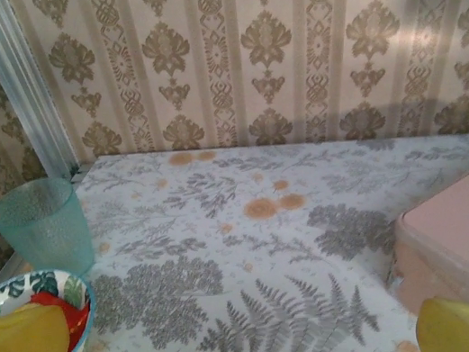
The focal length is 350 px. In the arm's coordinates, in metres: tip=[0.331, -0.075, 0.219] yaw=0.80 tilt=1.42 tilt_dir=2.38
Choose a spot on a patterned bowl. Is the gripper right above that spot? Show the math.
Patterned bowl: at (19, 289)
Going straight down, the gripper lands: below the picture
Error right in the picture: about -0.213 m
Error up in the picture: about 0.152 m
Picture right, in the arm's axes = (cos(yaw), sin(yaw)) = (cos(0.80), sin(0.80)) = (0.697, 0.717)
Picture up, in the arm's axes = (-sin(yaw), cos(yaw)) = (-0.717, 0.697)
Move = error right * picture right + error up * picture up = -0.213 * (0.697, 0.717) + 0.152 * (-0.717, 0.697) = (-0.257, -0.047) m
Target = tip + move = (0.331, -0.075) + (-0.257, -0.047) = (0.074, -0.122) m
Distance to move = sqrt((-0.257)^2 + (-0.047)^2) = 0.261 m
Lined up (within 0.02 m)? 0.261 >= 0.02, so no
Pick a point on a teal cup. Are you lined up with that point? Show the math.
Teal cup: at (42, 223)
Going straight down, the gripper lands: below the picture
Error right in the picture: about -0.187 m
Error up in the picture: about 0.185 m
Picture right, in the arm's axes = (cos(yaw), sin(yaw)) = (cos(0.80), sin(0.80)) = (0.697, 0.717)
Picture up, in the arm's axes = (-sin(yaw), cos(yaw)) = (-0.717, 0.697)
Move = error right * picture right + error up * picture up = -0.187 * (0.697, 0.717) + 0.185 * (-0.717, 0.697) = (-0.263, -0.005) m
Target = tip + move = (0.331, -0.075) + (-0.263, -0.005) = (0.068, -0.080) m
Distance to move = sqrt((-0.263)^2 + (-0.005)^2) = 0.263 m
Lined up (within 0.02 m)? 0.263 >= 0.02, so no
